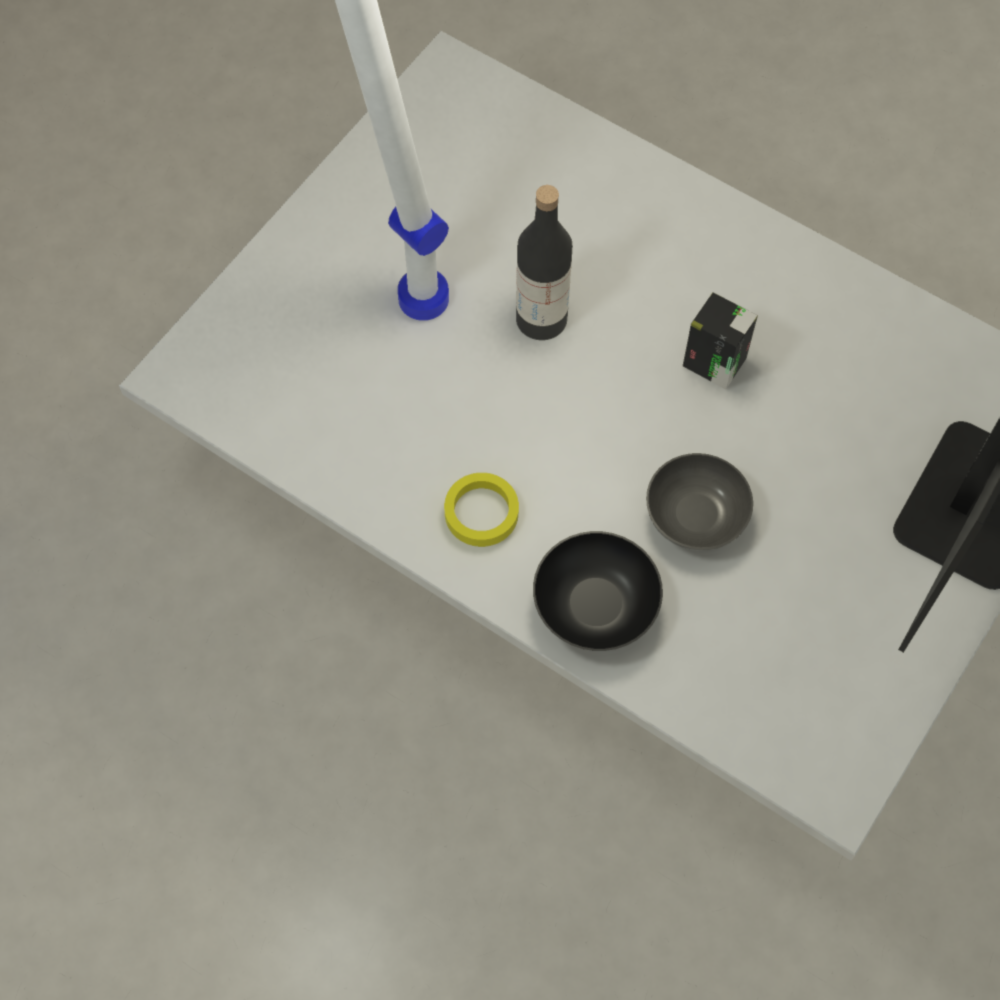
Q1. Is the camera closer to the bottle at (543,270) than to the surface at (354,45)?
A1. no

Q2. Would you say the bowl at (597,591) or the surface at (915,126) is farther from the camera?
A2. surface at (915,126)

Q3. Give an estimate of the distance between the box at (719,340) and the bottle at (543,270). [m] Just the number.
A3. 0.26

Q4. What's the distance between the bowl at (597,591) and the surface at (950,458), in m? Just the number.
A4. 0.54

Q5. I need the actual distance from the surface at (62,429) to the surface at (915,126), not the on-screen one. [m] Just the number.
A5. 1.81

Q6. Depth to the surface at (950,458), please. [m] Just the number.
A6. 2.31

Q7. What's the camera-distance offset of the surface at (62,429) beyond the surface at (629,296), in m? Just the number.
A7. 0.63

